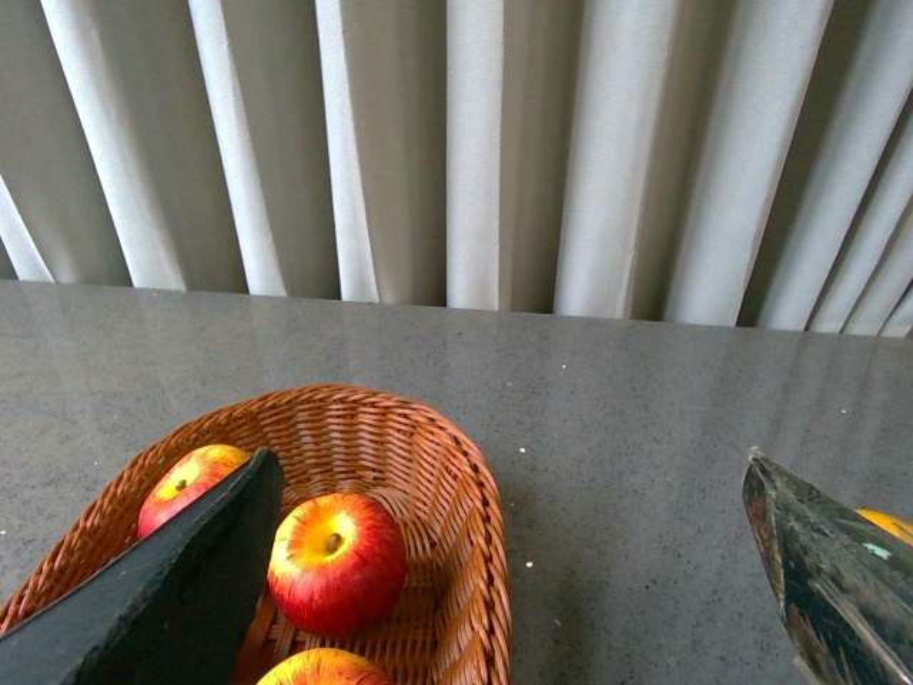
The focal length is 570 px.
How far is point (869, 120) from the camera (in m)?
0.515
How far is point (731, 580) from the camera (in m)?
0.363
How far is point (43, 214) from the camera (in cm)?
68.2
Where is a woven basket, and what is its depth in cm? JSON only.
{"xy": [340, 438], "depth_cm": 41.5}
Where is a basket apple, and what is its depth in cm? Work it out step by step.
Pixel: (337, 562)
Edges: (322, 636), (354, 494)
Span in pixels = √((354 - 322)² + (636 - 494)²) = 146 px
Physical span ≈ 7.0 cm
Distance from the camera = focal length · physical span / span in pixels = 570 · 7.0 / 146 = 27.3 cm
